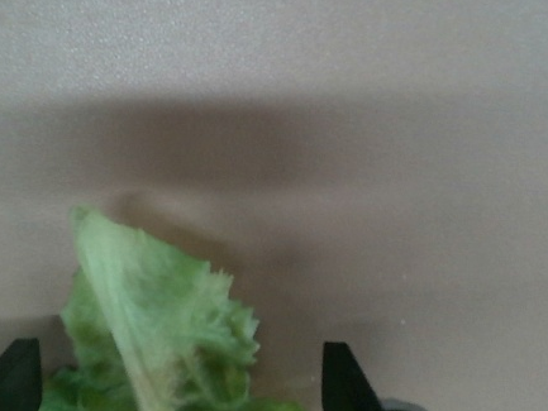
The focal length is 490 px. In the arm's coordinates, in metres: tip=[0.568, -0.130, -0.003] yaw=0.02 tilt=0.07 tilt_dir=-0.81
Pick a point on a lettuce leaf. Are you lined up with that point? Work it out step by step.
Lettuce leaf: pixel (157, 405)
Spot straight below the gripper: (185, 354)
Error right in the image ≈ -0.008 m
Error up in the image ≈ -0.006 m
Image right, in the arm's axes = (cos(yaw), sin(yaw)) = (cos(0.02), sin(0.02)) = (1.000, 0.020)
Image up, in the arm's axes = (-sin(yaw), cos(yaw)) = (-0.020, 1.000)
Move = error right · image right + error up · image up = -0.008 · (1.000, 0.020) + (-0.006) · (-0.020, 1.000) = (-0.008, -0.006) m
New position = tip + move = (0.568, -0.130) + (-0.008, -0.006) = (0.560, -0.136) m
Length of the move = √((-0.008)² + (-0.006)²) = 0.010 m
Lined up (within 0.02 m)? 0.010 < 0.02, so yes
